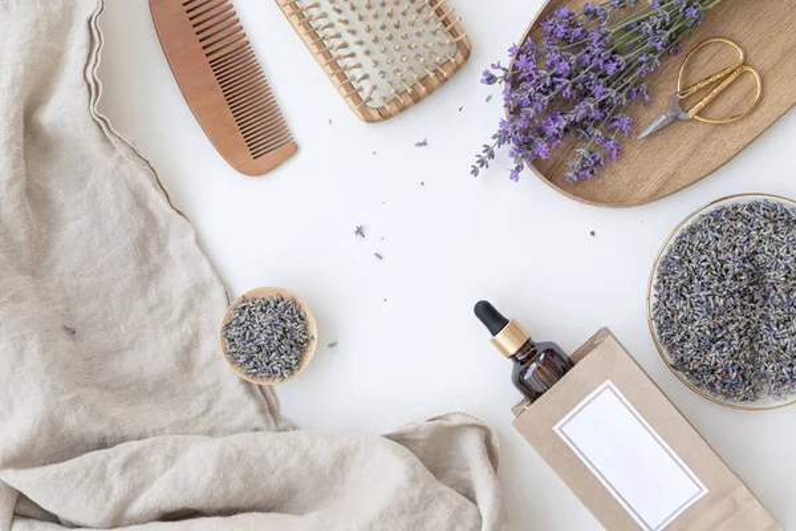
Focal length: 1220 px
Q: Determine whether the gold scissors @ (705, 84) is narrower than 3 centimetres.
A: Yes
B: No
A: B
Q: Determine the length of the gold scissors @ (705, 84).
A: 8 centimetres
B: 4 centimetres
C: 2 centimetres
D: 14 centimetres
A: A
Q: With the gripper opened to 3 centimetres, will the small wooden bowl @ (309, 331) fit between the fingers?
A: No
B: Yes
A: A
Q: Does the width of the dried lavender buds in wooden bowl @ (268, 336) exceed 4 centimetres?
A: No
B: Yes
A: B
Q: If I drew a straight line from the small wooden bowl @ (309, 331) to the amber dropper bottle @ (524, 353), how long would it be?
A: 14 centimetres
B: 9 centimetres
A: A
